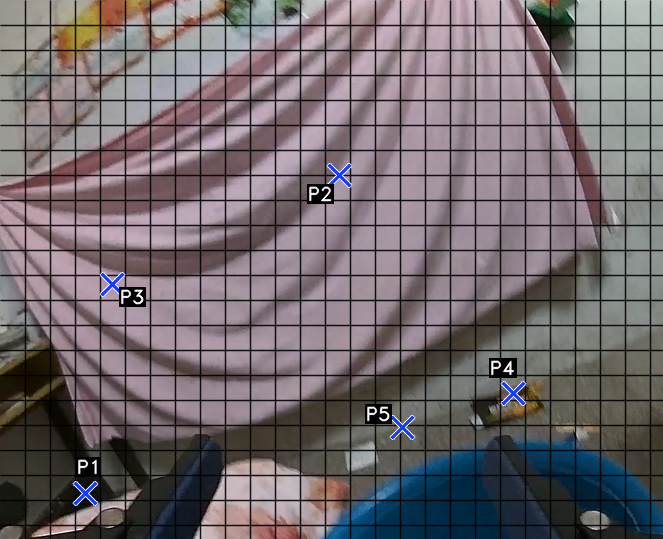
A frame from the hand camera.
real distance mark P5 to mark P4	35.9 cm
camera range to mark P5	109.8 cm
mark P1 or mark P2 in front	mark P2
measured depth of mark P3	104.3 cm
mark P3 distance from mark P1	90.7 cm
